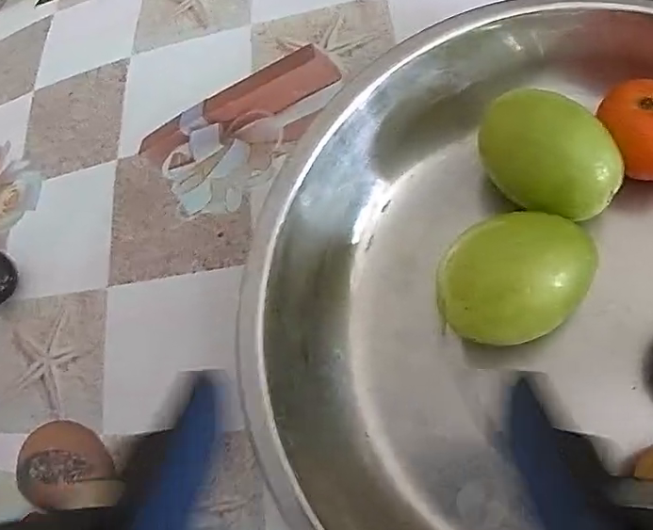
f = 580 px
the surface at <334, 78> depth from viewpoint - 0.235 m
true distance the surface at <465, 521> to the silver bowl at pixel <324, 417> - 0.055 m
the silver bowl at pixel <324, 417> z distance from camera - 0.174 m
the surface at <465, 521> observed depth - 0.165 m
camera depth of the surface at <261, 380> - 0.165 m
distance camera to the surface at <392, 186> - 0.204 m
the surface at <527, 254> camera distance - 0.156 m
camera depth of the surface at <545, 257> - 0.155 m
